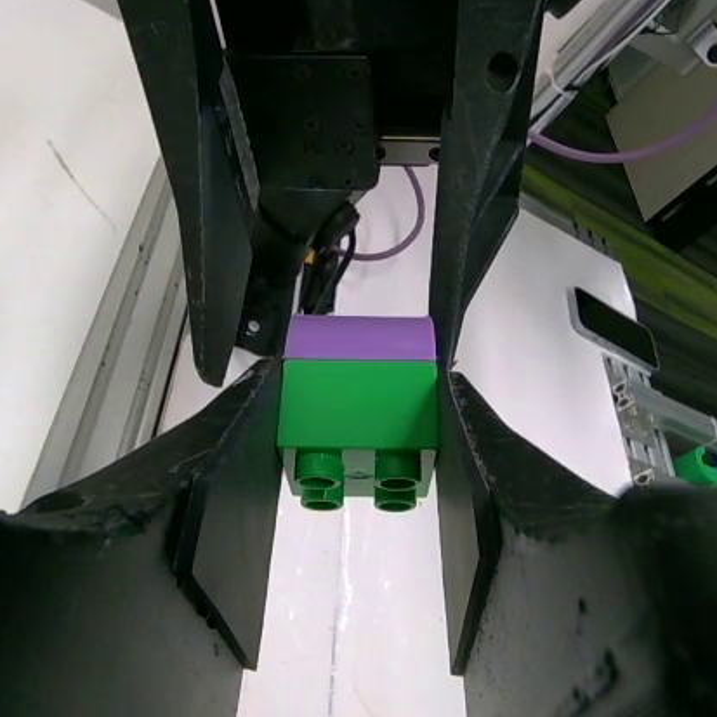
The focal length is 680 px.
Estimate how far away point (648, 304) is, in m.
3.004
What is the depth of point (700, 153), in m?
3.325
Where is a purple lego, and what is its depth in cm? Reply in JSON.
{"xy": [315, 335], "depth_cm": 14.3}
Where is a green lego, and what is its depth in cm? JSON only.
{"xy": [358, 420], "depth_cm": 13.5}
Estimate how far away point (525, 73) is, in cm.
17.7
